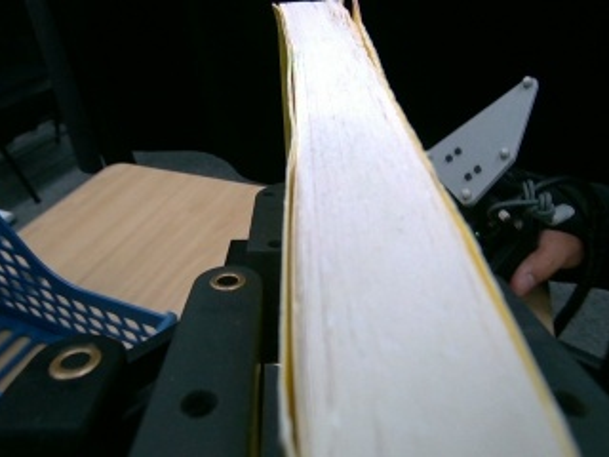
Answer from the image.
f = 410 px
Q1. What's the depth to the spot at <269, 176>? Report lengths in m.
A1. 1.43

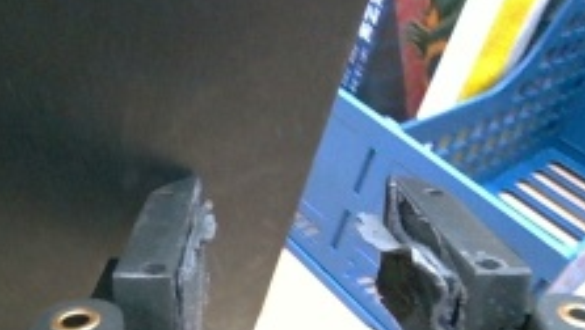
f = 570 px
Q2. What's the depth to the spot at <56, 79>? Report lengths in m.
A2. 0.08

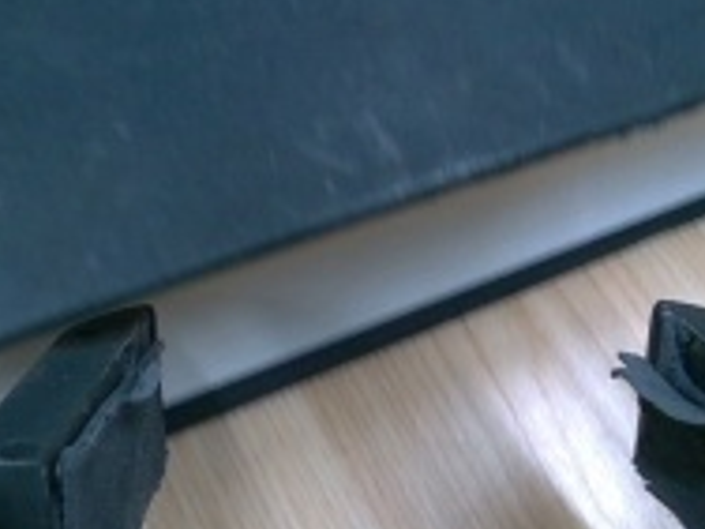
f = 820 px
Q3. What's the depth to the spot at <688, 249>? Report lengths in m.
A3. 0.14

